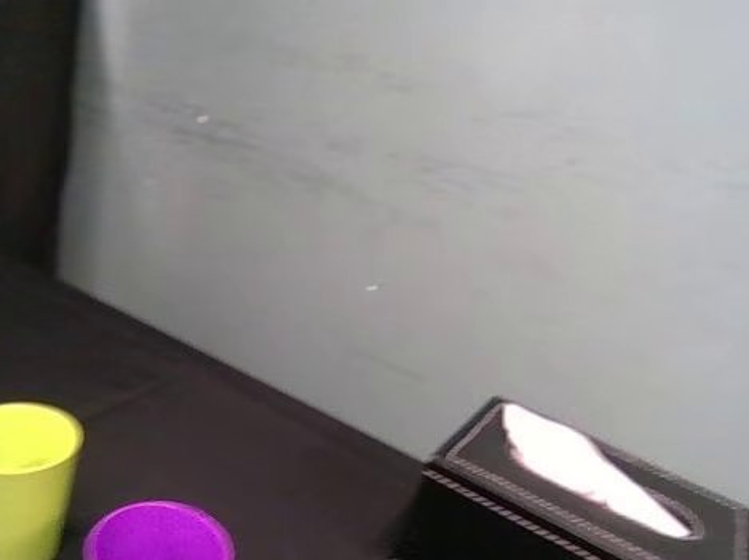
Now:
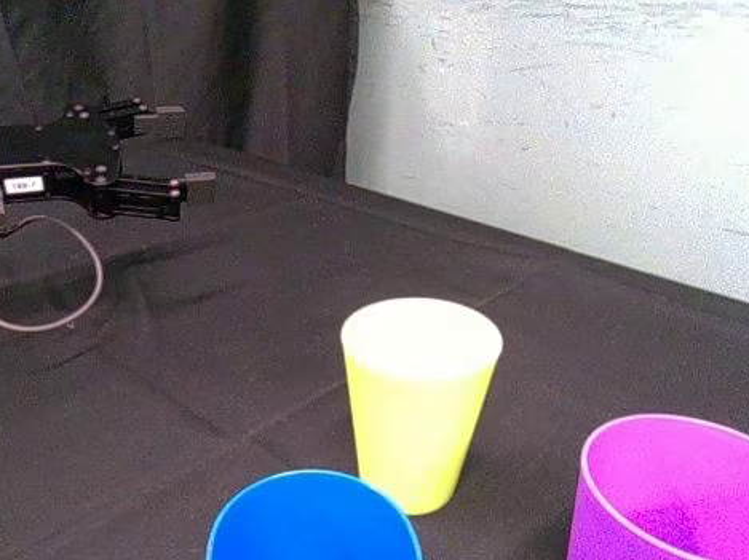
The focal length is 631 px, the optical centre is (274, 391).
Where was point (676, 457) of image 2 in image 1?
[174, 532]
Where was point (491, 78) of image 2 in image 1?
[186, 198]
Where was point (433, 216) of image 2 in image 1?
[112, 314]
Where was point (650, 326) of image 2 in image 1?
[248, 425]
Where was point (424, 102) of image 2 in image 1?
[133, 204]
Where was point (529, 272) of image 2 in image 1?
[174, 373]
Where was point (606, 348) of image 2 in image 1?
[210, 442]
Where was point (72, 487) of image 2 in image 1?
out of view
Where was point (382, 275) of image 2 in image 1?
[50, 365]
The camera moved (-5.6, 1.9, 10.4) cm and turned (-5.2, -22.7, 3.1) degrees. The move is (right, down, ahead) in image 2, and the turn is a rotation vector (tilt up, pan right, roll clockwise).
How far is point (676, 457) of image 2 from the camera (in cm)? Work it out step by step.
Same point in image 1: (174, 532)
Lens distortion: small
With the camera's turn undone = (174, 532) rotated by (5.2, 22.7, -3.1) degrees = (434, 473)
Shift in x = 434 - 676 = -242 px
Pixels from centre = 434 - 274 = 160 px
Depth = (focal length * move right - pixels from centre * move ahead) / shift = (631 * (-5.6) - 160 * 10.4) / (-242) = (-3533.6 - 1664) / (-242) = -5197.6 / (-242) = 21.5 cm
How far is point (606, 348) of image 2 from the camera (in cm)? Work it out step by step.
Same point in image 1: (210, 442)
Lens distortion: small
With the camera's turn undone = (210, 442) rotated by (5.2, 22.7, -3.1) degrees = (467, 381)
Shift in x = 467 - 606 = -139 px
Pixels from centre = 467 - 274 = 193 px
Depth = (focal length * move right - pixels from centre * move ahead) / shift = (631 * (-5.6) - 193 * 10.4) / (-139) = (-3533.6 - 2007.2) / (-139) = -5540.8 / (-139) = 39.9 cm
